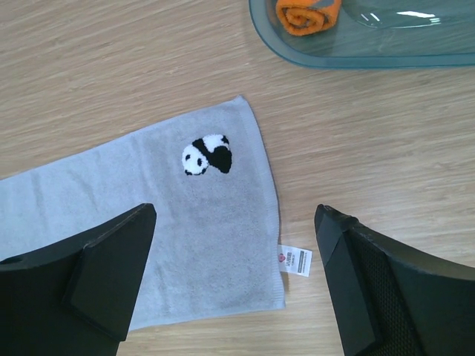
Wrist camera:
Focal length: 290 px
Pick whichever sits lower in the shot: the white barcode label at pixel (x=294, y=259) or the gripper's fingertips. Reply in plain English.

In the shot, the white barcode label at pixel (x=294, y=259) appears lower than the gripper's fingertips.

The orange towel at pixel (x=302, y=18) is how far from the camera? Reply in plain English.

30.6 centimeters.

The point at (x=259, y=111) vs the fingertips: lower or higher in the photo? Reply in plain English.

The point at (x=259, y=111) is higher in the photo.

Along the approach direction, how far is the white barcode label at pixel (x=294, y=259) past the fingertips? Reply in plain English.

About 5.9 centimeters along the axis.

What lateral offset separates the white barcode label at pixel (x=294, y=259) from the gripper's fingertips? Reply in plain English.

That's 6.6 centimeters right.

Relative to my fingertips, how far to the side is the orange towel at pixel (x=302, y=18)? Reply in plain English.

Estimate: 6.9 centimeters right.

